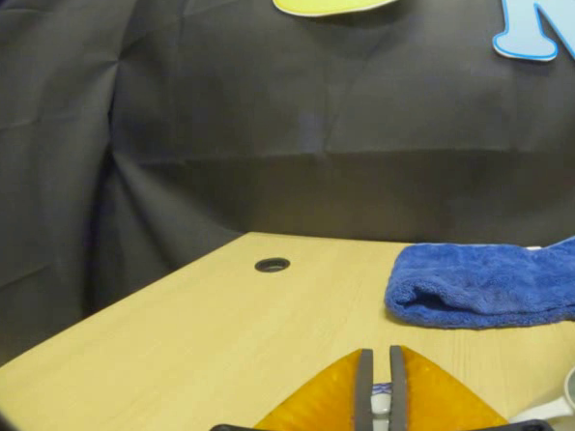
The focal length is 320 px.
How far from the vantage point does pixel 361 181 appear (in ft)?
1.780

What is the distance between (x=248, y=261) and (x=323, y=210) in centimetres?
18.2

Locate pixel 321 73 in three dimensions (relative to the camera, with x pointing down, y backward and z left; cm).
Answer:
(-29.9, -52.3, -4.7)

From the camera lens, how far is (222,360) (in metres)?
0.261

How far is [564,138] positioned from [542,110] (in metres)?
0.070

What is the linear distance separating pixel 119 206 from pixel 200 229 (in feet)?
0.744

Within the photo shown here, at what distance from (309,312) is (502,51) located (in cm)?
56.3

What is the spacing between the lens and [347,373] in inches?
4.28

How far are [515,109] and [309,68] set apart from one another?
0.386 m

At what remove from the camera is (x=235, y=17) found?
555 mm

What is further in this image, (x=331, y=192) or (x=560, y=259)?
(x=331, y=192)

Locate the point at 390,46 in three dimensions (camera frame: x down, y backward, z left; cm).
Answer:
(-34.8, -45.9, -16.2)

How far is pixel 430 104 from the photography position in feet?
1.491

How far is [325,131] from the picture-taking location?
0.548 meters

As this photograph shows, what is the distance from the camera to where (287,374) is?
23.6 cm

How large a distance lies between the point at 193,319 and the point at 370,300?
21.6 cm

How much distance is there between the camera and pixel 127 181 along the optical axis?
689 millimetres

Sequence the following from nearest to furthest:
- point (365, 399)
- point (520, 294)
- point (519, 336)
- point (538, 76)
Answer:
point (365, 399), point (519, 336), point (520, 294), point (538, 76)

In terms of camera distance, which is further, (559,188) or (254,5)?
(254,5)

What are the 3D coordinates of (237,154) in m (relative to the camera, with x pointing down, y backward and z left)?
(-0.142, -0.633, 0.110)

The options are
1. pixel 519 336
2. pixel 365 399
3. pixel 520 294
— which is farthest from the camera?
pixel 520 294

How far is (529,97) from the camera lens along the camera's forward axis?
1.206 ft
